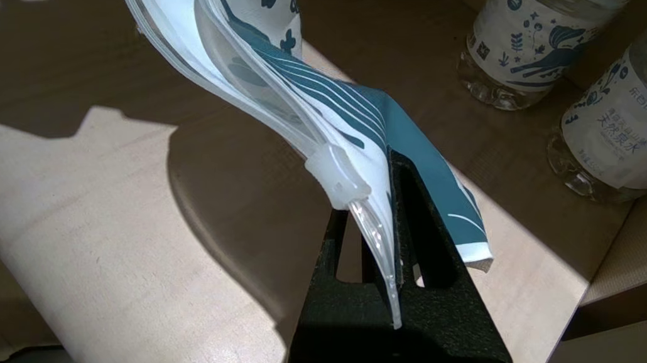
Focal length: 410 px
**How far is the point at (85, 340) from the point at (266, 204)? (Unit: cm) Roughly is fine. Just the number.**
10

**How far is the point at (308, 242) from the point at (641, 19)? (Unit: cm) Roughly is fine. Just the number.**
26

**How far is the point at (639, 231) from the point at (142, 98)? (Unit: cm) Roughly is fine. Just the number.**
30

